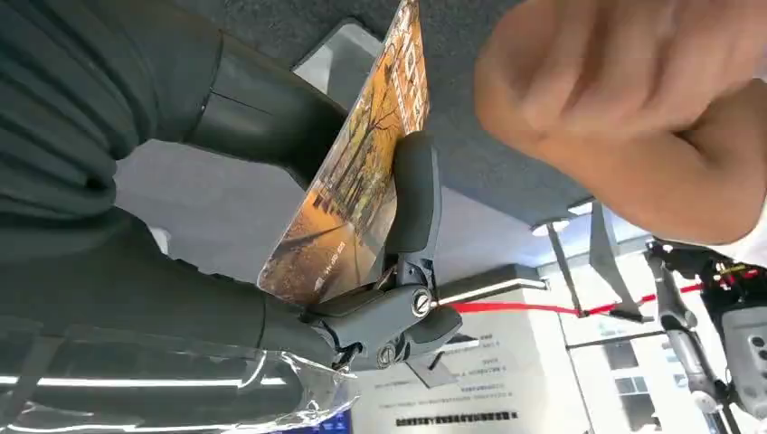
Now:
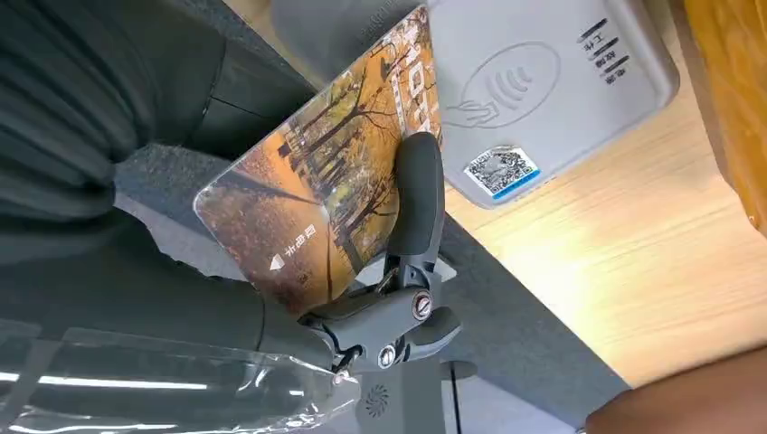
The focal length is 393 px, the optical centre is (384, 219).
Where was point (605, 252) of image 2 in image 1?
out of view
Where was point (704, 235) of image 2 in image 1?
out of view
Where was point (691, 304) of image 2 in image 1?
out of view
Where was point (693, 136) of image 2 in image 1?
out of view
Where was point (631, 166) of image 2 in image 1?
out of view
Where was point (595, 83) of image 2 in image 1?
out of view
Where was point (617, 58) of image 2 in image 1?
out of view
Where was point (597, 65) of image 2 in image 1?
out of view
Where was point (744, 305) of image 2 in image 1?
out of view
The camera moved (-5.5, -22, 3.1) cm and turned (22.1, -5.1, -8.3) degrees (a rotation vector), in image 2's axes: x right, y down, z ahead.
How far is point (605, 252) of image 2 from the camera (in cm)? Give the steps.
Same point in image 1: out of view, so can't triangulate
Estimated depth: about 23.3 cm
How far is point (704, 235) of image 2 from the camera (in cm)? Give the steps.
Same point in image 1: out of view, so can't triangulate
Estimated depth: about 22.3 cm
